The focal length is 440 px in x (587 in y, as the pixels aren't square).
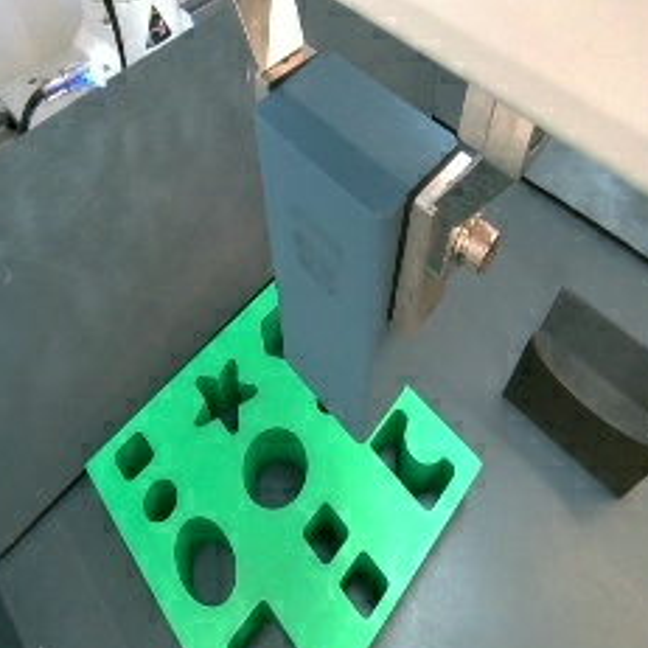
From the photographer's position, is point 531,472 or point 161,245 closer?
point 531,472

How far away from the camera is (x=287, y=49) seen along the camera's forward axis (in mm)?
133

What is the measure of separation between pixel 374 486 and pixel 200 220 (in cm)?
26.3

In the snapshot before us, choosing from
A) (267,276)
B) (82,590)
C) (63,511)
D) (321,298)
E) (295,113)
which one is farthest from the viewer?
(267,276)

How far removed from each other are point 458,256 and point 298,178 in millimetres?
46

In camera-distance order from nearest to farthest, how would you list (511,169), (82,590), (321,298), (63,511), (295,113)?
(511,169)
(295,113)
(321,298)
(82,590)
(63,511)

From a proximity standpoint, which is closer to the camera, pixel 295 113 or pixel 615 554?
pixel 295 113

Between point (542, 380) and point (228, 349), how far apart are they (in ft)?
0.928

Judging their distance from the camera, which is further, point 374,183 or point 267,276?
point 267,276

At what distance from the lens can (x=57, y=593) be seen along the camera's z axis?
0.353 metres

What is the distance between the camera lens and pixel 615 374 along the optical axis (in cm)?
43.6

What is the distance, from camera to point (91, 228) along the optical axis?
1.281 ft

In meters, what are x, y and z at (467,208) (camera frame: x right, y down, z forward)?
(0.033, -0.020, 0.103)

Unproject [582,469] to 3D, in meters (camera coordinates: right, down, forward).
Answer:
(0.236, 0.100, 0.400)

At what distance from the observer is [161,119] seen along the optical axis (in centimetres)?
41.9

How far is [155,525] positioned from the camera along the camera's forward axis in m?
0.328

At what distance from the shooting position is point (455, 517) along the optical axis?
1.249ft

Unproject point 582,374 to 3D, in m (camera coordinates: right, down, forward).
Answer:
(0.262, 0.038, 0.444)

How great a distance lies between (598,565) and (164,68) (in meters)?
0.510

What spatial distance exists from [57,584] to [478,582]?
34.8 cm

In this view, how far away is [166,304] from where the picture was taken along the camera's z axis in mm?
436

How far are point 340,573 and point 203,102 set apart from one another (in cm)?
35.5

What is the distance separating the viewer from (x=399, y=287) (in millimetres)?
126
